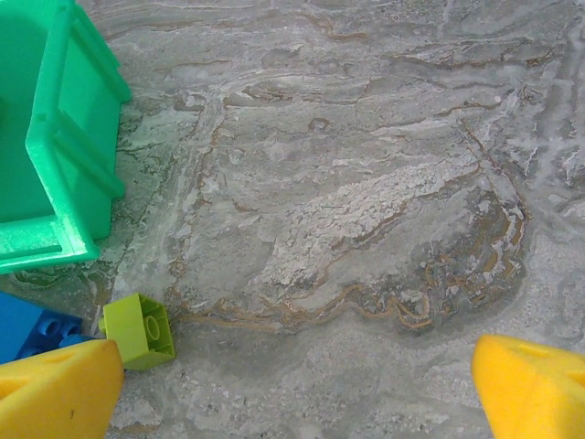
<question>Suppose a sheet of paper hides the photo's left half. Would most of the small lime cube at (139, 329) be hidden?</question>
<answer>yes</answer>
<question>In a horizontally flipped print of this photo, which half, left or right, should you tell a friend to check for the ribbed teal bin at (55, 137)?</question>
<answer>right</answer>
